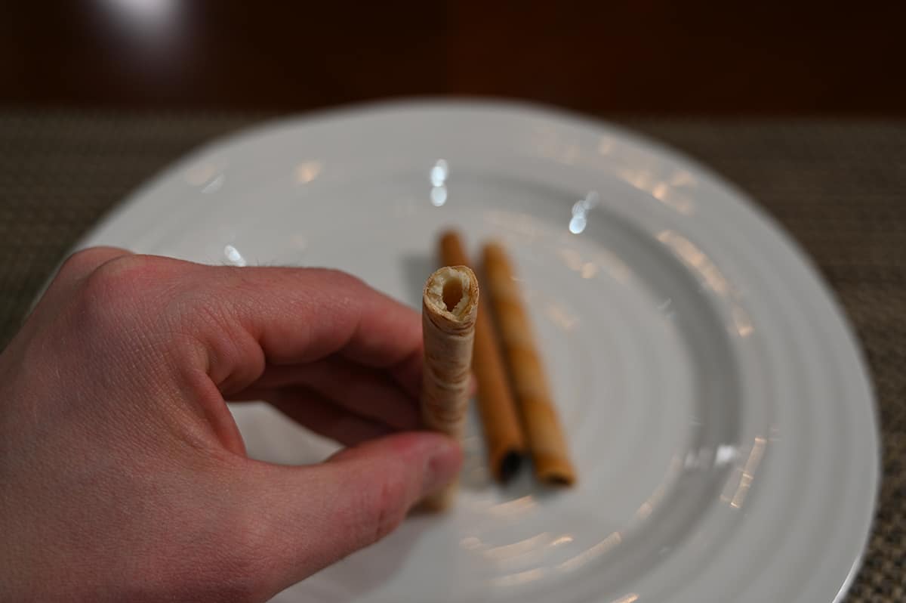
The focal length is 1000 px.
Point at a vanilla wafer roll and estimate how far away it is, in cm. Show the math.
Position in the image: (491, 381)
Edges: (454, 232), (513, 475)
Size in pixels = sqrt((513 - 454)^2 + (475 - 232)^2) = 250 px
Real size ≈ 9.0 cm
Distance = focal length * real size / size in pixels = 1000 * 9.0 / 250 = 36.0 cm
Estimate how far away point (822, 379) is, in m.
0.357
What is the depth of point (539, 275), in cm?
40.8
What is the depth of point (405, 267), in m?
0.410
